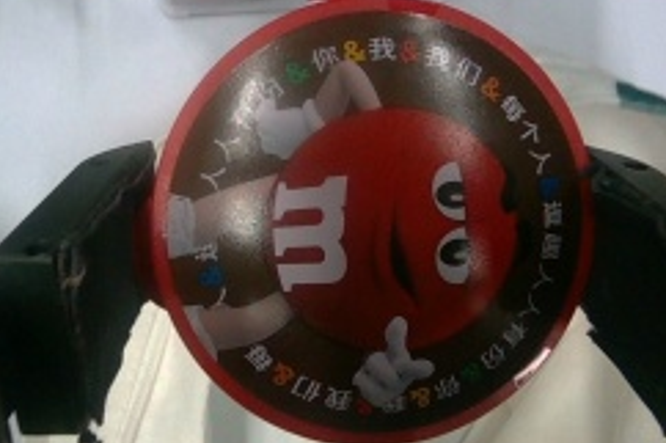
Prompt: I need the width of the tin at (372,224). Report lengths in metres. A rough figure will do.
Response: 0.06 m

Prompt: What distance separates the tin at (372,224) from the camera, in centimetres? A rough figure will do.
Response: 9 cm

